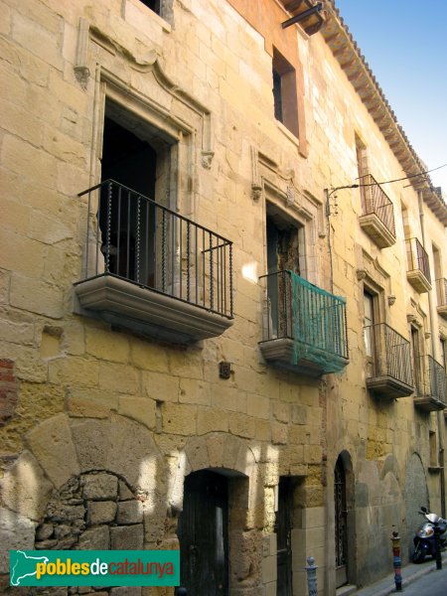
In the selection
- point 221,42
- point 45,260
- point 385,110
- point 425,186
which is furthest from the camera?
point 425,186

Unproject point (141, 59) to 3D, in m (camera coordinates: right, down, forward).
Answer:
(-0.84, -2.44, 6.63)

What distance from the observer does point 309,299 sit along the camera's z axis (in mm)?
8586

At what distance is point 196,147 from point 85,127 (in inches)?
68.4

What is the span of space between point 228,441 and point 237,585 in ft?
5.03

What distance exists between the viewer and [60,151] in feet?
18.2

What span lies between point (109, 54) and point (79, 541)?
4435 millimetres

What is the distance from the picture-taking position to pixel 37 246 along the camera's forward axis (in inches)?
203

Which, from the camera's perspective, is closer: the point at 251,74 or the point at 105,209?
the point at 105,209

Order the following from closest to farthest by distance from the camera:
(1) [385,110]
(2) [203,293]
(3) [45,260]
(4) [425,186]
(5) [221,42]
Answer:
(3) [45,260] < (2) [203,293] < (5) [221,42] < (1) [385,110] < (4) [425,186]

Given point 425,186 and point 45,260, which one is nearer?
point 45,260

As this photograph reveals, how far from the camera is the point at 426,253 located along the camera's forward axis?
1641 cm

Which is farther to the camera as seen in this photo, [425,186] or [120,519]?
[425,186]

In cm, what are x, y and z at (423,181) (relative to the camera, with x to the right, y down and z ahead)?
(523, -305, 1700)

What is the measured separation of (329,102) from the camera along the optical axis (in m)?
11.5

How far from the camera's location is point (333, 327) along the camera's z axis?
8961mm

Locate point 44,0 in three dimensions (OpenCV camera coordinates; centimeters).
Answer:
(-156, -259, 566)

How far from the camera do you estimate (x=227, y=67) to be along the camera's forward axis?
8.21 metres

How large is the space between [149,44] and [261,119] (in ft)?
7.69

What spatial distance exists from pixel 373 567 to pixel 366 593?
1035 millimetres

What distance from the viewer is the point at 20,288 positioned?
495 centimetres

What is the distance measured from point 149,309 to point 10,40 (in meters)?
2.47

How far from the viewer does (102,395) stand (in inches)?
216
